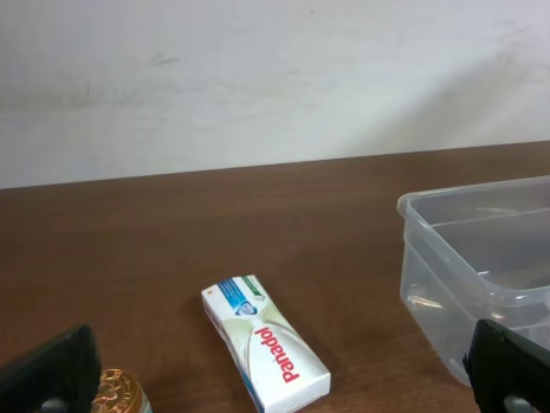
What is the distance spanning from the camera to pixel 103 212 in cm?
51.9

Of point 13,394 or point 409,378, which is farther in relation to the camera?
point 409,378

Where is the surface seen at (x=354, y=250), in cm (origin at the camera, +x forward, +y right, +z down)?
(42.6, 8.9, 4.9)

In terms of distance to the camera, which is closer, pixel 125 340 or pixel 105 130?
pixel 125 340

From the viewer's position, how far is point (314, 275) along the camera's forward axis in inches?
15.42

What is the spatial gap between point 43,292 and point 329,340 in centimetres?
28.3

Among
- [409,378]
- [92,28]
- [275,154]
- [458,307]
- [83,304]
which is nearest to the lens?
[458,307]

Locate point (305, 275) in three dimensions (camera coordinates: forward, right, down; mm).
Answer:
(392, 32, 70)

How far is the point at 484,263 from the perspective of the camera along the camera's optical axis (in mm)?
366

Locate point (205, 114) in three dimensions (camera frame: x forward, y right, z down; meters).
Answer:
(0.591, -0.106, -0.141)

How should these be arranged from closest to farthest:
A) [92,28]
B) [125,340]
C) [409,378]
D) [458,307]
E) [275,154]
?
1. [458,307]
2. [409,378]
3. [125,340]
4. [92,28]
5. [275,154]

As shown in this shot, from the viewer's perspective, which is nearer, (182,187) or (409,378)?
(409,378)

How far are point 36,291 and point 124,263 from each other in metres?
0.085

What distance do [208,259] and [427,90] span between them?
0.459 metres

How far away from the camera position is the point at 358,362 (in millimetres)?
296

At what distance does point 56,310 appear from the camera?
36.1 centimetres

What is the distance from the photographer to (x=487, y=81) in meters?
0.636

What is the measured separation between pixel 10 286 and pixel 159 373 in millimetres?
208

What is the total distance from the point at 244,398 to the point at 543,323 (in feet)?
0.670

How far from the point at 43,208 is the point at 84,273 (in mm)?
187

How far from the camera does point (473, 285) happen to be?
0.758ft

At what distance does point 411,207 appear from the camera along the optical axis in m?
0.304

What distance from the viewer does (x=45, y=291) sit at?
0.384 metres
